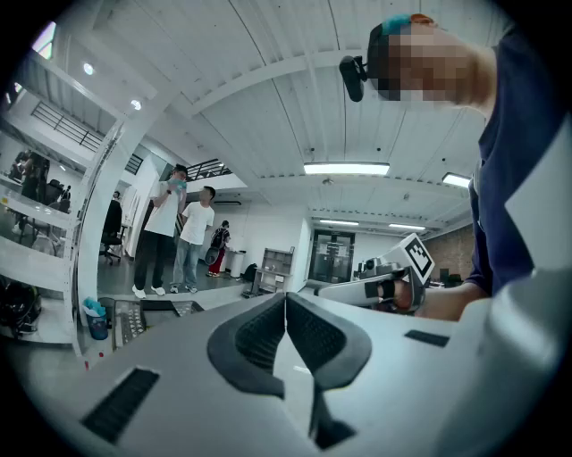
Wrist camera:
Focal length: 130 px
Relative to the camera, point (206,130) sits at a depth of 1.66 metres.
Of point (215,162) and point (166,211), the more remote from the camera is point (215,162).
The camera's distance to point (375,192) comes out to 2.86 metres.
Point (323,220) lies at roughly 4.30 metres from the camera.
From where the picture was taken, point (330,257) is about 5.82 metres away.
